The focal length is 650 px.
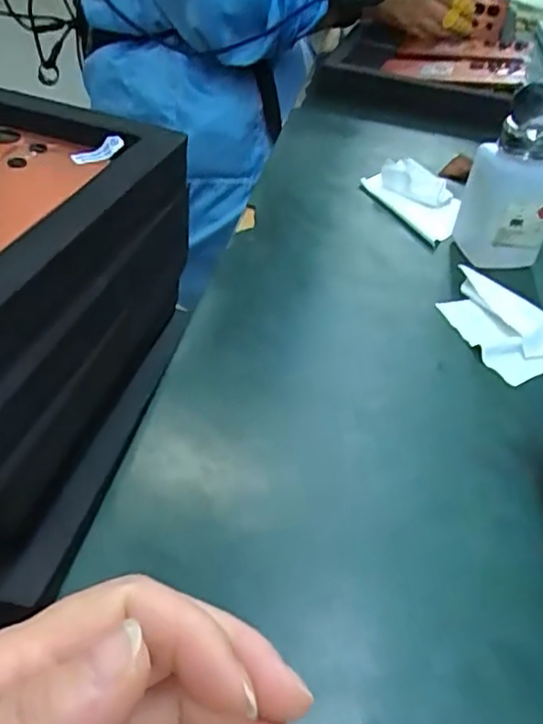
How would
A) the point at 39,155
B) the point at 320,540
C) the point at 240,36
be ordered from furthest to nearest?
the point at 240,36, the point at 39,155, the point at 320,540

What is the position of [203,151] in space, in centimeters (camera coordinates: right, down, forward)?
(-9.0, -28.1, 86.1)

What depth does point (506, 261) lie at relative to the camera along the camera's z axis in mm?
485

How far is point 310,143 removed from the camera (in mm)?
647

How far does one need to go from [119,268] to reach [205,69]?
603 mm

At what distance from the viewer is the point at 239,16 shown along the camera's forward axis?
0.759 metres

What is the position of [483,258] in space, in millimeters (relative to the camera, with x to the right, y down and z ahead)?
(160, -78, 485)

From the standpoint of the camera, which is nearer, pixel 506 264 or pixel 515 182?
pixel 515 182

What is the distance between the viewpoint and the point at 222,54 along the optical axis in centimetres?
79.6

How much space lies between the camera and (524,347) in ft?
1.348

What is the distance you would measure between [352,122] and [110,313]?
0.484 m

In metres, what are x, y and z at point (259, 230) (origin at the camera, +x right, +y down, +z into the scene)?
(-0.009, -0.104, 0.511)

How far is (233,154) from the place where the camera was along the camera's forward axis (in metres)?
0.880

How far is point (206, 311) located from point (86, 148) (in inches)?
4.57

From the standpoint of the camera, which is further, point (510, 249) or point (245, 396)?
point (510, 249)

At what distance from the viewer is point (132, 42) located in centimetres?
87.5

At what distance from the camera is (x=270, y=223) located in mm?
519

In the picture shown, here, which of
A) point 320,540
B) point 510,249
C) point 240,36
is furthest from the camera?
point 240,36

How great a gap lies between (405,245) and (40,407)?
33.9cm

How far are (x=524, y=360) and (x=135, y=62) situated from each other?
2.326ft

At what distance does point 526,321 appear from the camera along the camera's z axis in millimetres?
425

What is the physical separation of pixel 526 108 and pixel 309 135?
273 mm

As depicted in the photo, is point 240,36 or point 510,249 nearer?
point 510,249
